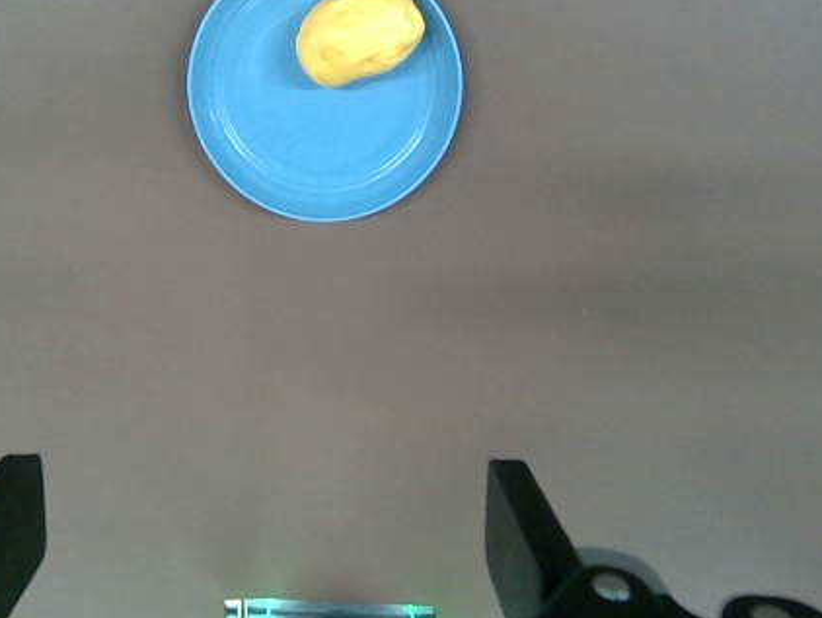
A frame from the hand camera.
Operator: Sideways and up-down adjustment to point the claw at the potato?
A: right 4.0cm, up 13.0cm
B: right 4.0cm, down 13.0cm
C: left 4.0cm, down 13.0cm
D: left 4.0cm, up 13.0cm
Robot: A: right 4.0cm, up 13.0cm
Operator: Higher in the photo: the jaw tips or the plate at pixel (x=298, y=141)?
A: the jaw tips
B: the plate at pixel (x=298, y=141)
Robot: B: the plate at pixel (x=298, y=141)
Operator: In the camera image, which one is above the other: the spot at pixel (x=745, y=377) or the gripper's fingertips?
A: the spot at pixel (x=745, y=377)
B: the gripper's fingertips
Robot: A: the spot at pixel (x=745, y=377)
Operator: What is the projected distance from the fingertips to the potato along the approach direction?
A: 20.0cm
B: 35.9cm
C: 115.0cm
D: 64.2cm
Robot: B: 35.9cm
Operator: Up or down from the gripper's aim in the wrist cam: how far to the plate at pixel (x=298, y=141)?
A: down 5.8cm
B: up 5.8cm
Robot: B: up 5.8cm
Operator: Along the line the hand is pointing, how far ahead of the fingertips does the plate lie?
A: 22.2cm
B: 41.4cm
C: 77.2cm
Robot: B: 41.4cm
